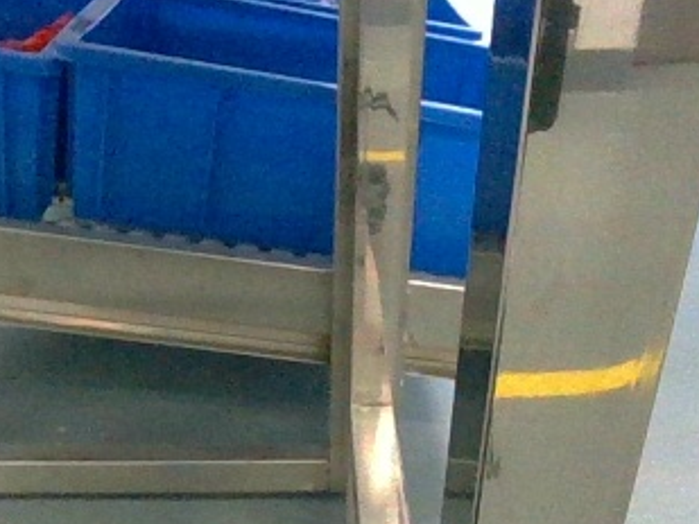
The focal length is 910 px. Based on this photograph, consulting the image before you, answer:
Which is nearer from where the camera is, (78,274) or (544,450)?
(544,450)

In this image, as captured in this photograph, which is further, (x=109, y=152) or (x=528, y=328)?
(x=109, y=152)

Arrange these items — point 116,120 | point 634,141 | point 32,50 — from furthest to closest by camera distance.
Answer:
point 32,50 > point 116,120 > point 634,141

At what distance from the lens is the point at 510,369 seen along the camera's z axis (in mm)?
207

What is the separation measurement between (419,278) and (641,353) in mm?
689

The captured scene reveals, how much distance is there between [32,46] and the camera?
3.351ft

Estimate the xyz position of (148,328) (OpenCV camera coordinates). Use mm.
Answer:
(-200, 67, 888)

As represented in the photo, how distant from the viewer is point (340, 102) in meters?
0.75

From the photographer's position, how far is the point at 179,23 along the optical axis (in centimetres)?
113.8

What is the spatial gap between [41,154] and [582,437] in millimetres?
747

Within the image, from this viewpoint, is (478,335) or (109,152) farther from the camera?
(109,152)

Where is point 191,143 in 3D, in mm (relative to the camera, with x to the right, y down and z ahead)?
(-149, -110, 857)

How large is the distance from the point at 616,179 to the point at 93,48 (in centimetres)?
70.3

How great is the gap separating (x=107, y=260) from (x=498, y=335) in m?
0.70

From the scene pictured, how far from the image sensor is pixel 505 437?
0.21 m

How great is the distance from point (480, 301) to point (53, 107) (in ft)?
2.38

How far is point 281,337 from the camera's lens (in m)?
0.90

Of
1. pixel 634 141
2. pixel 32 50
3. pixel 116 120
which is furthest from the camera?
pixel 32 50

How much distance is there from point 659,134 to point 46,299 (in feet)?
2.54

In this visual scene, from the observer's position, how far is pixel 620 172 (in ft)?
0.61

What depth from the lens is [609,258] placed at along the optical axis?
0.637 ft

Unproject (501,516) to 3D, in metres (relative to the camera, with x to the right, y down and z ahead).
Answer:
(0.038, 0.064, 0.225)

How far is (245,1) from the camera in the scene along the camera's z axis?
3.724ft
